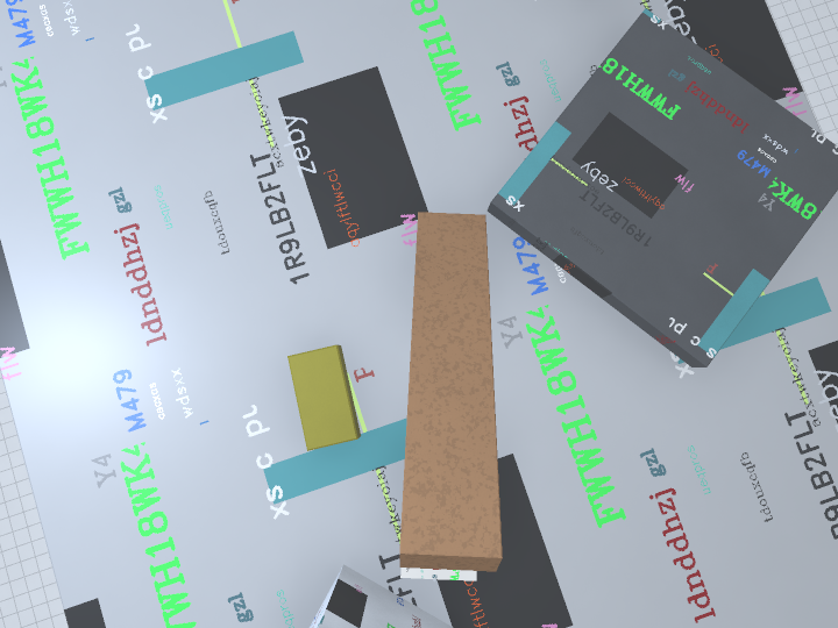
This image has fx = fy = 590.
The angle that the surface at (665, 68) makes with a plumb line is 90°.
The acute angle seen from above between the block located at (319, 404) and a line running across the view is 77°.
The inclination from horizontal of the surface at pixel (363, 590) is 90°.
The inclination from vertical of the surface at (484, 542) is 58°.
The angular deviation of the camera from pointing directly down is 6°.
